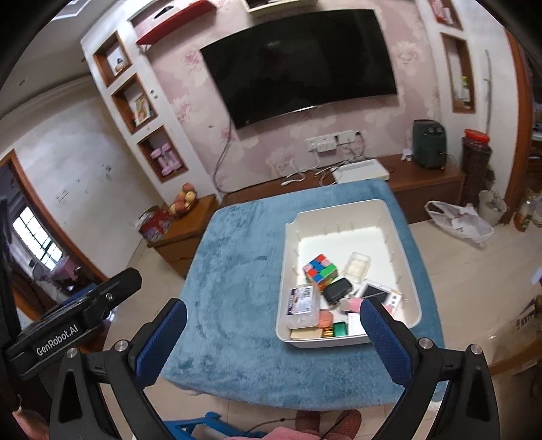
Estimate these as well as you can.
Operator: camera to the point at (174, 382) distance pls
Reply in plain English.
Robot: Estimated at 379 millimetres.
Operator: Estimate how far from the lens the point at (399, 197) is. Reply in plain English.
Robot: Roughly 1083 millimetres from the viewpoint.
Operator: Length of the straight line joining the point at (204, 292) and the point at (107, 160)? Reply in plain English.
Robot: The distance is about 2308 millimetres.
